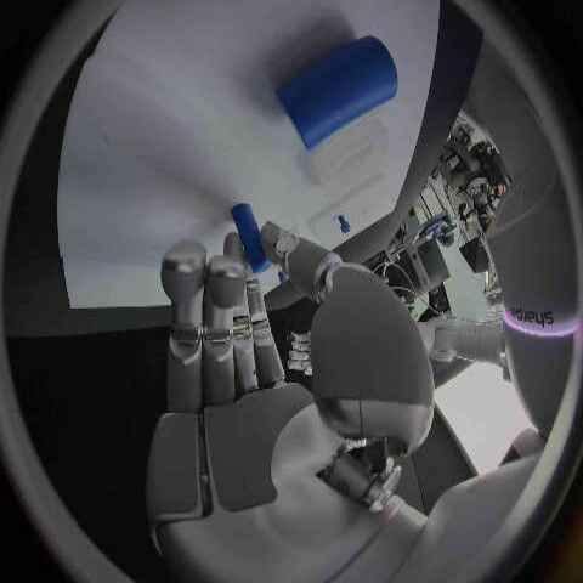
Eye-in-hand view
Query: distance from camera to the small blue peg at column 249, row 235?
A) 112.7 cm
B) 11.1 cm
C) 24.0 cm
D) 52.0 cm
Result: B
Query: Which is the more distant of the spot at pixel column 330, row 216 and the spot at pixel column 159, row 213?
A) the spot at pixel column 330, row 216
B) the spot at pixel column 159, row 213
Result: A
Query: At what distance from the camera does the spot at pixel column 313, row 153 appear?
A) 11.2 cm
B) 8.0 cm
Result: A
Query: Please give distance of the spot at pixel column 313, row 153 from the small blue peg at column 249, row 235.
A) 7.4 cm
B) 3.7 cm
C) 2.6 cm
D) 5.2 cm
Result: A
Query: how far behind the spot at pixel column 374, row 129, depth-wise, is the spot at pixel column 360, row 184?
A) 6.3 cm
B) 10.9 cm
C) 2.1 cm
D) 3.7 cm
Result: A
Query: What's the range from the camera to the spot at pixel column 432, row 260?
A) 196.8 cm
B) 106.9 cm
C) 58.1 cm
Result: B
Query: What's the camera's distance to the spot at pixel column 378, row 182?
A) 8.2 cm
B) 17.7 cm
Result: B
